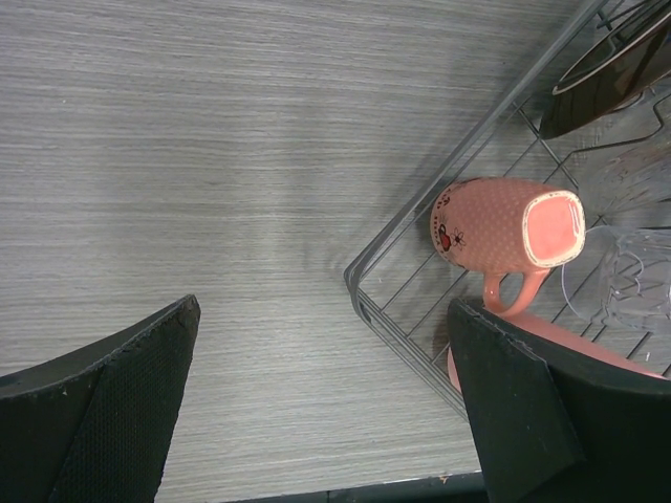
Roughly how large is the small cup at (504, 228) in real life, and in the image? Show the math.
True size: about 7.8 cm
Opposite edges: (466, 267), (548, 185)
Size in pixels = sqrt((548 - 466)^2 + (267 - 185)^2) = 116 px
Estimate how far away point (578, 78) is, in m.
0.273
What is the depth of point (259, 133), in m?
0.303
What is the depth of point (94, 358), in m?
0.088
